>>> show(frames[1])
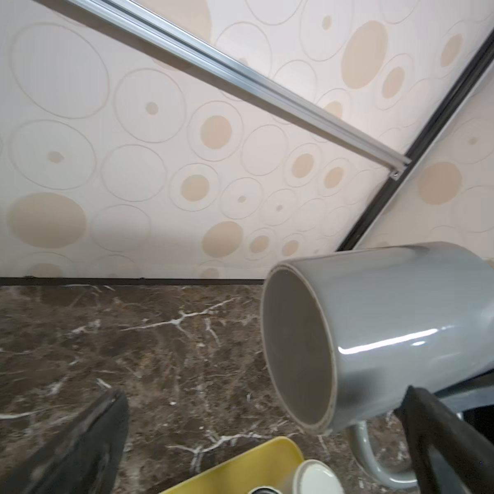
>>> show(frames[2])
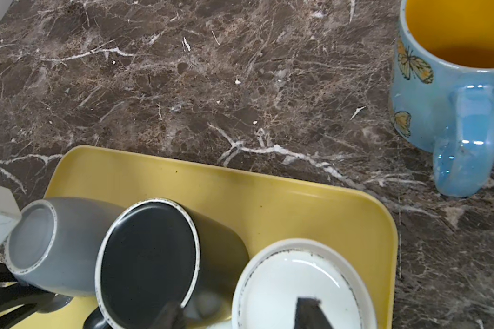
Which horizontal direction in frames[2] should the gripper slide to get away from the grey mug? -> right
